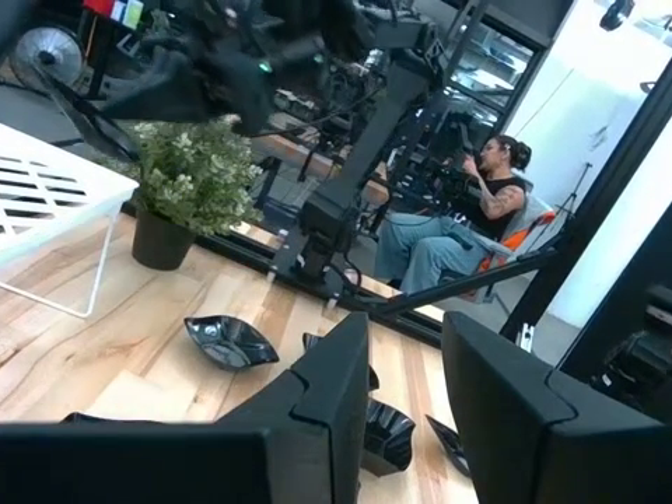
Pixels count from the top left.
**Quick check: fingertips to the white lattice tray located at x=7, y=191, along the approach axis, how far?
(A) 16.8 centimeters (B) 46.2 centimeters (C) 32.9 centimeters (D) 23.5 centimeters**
D

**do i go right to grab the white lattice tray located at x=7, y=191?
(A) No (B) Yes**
A

